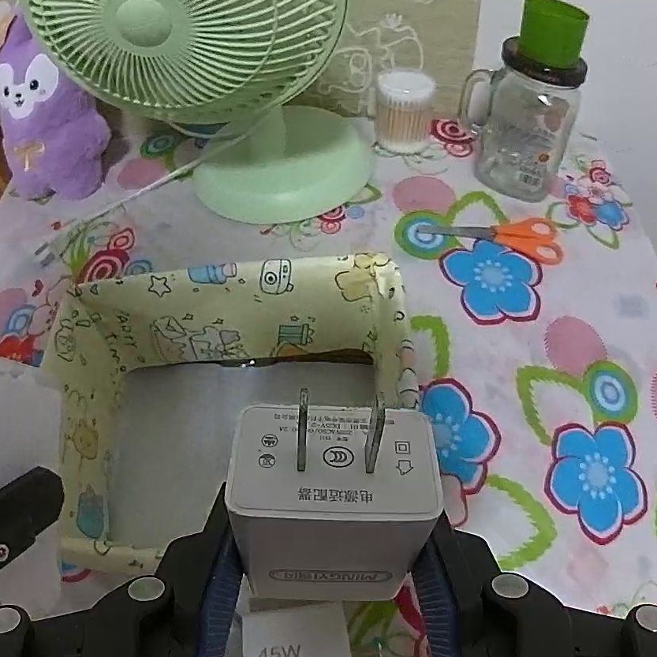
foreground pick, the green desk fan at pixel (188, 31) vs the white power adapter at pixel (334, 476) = white power adapter
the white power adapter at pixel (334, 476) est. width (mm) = 39
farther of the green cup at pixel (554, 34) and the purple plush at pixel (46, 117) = purple plush
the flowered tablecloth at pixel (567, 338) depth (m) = 0.34
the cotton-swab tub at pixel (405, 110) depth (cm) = 40
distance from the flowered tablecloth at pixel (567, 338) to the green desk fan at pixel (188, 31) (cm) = 33
